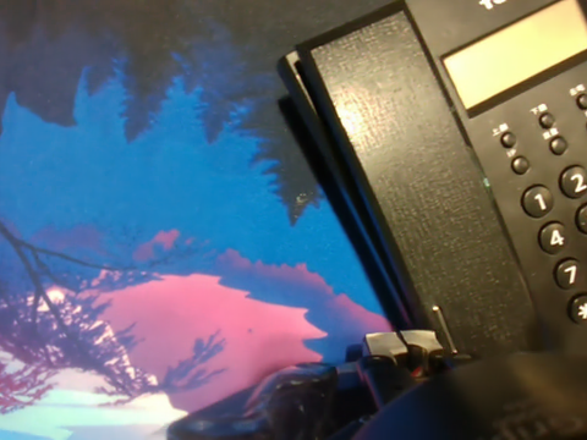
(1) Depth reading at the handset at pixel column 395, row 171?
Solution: 213 millimetres
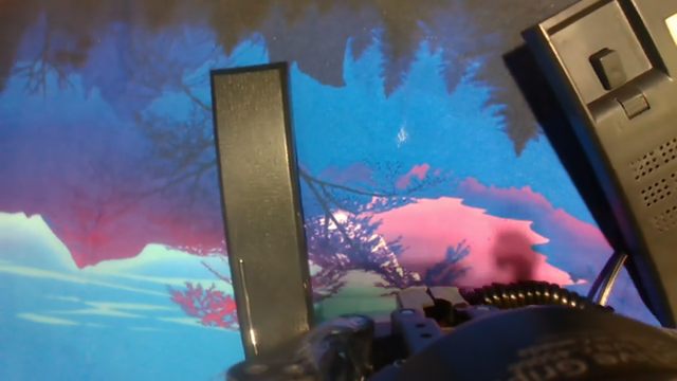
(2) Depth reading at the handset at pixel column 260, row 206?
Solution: 276 millimetres
